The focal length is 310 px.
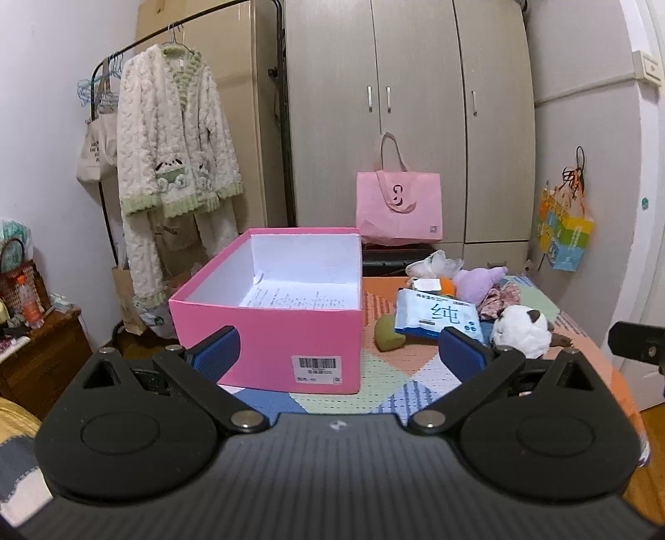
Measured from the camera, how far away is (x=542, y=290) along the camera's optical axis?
1.145 metres

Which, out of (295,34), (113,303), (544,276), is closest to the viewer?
(295,34)

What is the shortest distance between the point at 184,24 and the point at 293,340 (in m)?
1.638

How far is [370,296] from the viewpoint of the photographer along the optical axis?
1.791 ft

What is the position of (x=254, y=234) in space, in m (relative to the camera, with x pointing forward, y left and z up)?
(0.565, 0.152, 0.042)

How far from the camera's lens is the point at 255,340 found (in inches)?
11.87

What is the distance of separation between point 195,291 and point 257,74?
1.212 meters

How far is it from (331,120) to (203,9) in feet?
3.165

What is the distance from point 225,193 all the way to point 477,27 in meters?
1.297

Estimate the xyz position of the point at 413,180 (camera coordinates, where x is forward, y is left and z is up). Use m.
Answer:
(1.119, -0.290, 0.284)

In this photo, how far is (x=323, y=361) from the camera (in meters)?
0.304

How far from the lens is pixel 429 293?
439mm

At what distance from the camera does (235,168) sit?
3.962ft

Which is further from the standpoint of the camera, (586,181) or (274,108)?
(274,108)

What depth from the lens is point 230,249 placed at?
0.474 metres

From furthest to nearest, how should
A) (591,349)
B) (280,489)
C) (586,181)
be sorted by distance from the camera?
1. (586,181)
2. (591,349)
3. (280,489)

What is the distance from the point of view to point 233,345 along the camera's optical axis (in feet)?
0.420

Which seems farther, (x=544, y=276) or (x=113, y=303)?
(x=113, y=303)

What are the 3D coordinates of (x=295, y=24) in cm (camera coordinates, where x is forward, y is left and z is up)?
(99.9, 16.6, 94.8)

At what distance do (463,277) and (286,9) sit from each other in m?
1.239

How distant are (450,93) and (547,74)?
48.2 cm

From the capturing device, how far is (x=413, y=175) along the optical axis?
3.676 ft

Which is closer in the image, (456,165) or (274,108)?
(456,165)
